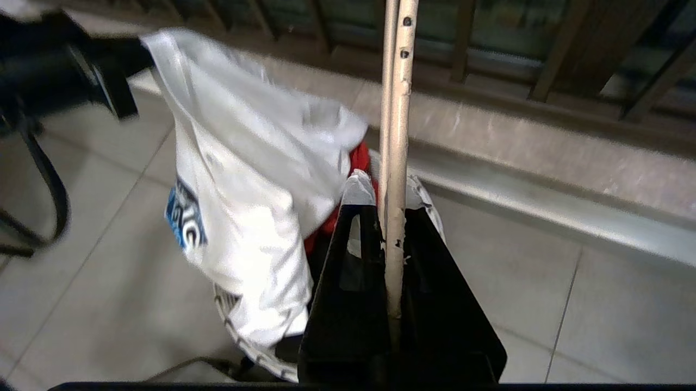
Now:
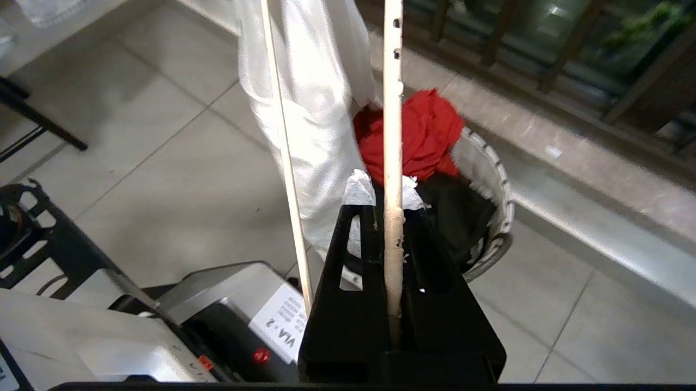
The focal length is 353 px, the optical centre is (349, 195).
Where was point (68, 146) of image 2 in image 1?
[14, 258]
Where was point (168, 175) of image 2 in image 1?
[118, 260]
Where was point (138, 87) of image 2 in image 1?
[69, 172]
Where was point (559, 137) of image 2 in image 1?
[492, 125]
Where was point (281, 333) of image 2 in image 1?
out of view
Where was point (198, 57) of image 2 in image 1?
[121, 122]
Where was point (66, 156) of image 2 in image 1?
[15, 268]
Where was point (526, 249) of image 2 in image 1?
[502, 241]
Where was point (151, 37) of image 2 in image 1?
[71, 114]
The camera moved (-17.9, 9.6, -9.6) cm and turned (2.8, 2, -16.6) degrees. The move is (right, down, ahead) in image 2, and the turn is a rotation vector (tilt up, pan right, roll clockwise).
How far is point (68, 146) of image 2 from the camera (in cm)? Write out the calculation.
Match in image 1: (14, 258)
Lens distortion: small
With the camera's turn undone = (14, 258) rotated by (-2.8, -2, 16.6) degrees = (-18, 174)
Shift in x = -18 − 68 = -86 px
Pixels from centre = -18 − 349 = -367 px
Depth = (focal length × move right − pixels from centre × move ahead) ÷ shift = (353 × (-17.9) − (-367) × (-9.6)) ÷ (-86) = (-6318.7 − 3523.2) ÷ (-86) = -9841.9 ÷ (-86) = 114.4 cm
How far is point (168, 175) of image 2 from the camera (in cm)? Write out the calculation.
Match in image 1: (118, 260)
Lens distortion: small
With the camera's turn undone = (118, 260) rotated by (-2.8, -2, 16.6) degrees = (87, 207)
Shift in x = 87 − 168 = -81 px
Pixels from centre = 87 − 349 = -262 px
Depth = (focal length × move right − pixels from centre × move ahead) ÷ shift = (353 × (-17.9) − (-262) × (-9.6)) ÷ (-81) = (-6318.7 − 2515.2) ÷ (-81) = -8833.9 ÷ (-81) = 109.1 cm
